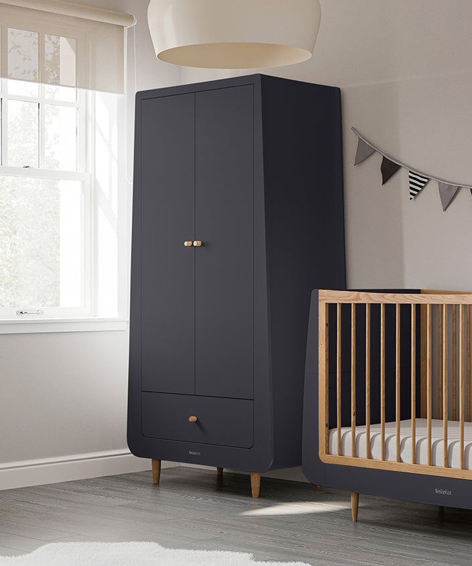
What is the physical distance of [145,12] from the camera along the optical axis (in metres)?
4.36

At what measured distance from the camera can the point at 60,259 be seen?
4156 mm

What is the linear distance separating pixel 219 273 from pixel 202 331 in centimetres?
25

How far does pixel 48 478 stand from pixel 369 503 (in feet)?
4.56

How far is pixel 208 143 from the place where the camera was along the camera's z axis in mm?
3738

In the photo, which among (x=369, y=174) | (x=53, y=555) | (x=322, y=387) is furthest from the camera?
(x=369, y=174)

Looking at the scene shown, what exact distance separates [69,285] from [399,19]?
185cm

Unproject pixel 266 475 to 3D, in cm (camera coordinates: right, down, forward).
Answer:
(14, 87, 413)

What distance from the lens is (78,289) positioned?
4223 mm

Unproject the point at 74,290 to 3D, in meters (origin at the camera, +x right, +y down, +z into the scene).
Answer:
(-0.74, 0.04, 4.21)

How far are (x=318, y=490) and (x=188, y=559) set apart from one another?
3.99 ft

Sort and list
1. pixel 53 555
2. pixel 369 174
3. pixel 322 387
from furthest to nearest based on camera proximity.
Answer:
pixel 369 174 → pixel 322 387 → pixel 53 555

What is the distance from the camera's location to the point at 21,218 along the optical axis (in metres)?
4.02

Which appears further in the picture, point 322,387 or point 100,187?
point 100,187

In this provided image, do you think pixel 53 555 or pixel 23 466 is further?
pixel 23 466

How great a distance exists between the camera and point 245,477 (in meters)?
4.08

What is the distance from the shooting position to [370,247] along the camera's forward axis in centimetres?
381

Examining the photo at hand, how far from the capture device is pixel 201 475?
4.15m

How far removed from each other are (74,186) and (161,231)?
0.59 m

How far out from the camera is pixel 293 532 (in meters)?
3.07

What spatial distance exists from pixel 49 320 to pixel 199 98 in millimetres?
1145

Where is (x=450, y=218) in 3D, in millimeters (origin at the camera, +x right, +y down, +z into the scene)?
(833, -251, 3545)

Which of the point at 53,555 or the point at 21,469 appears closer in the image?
the point at 53,555
